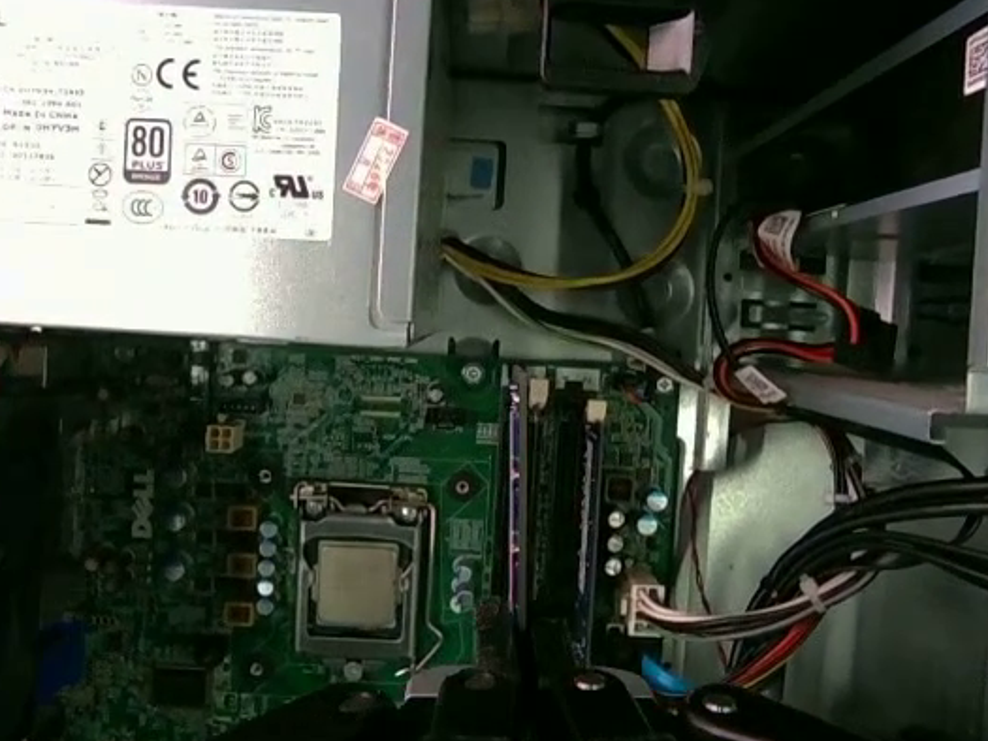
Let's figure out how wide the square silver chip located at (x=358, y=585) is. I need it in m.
That'd be about 0.030 metres.
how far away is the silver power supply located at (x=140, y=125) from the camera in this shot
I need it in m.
It's about 0.138 metres away.
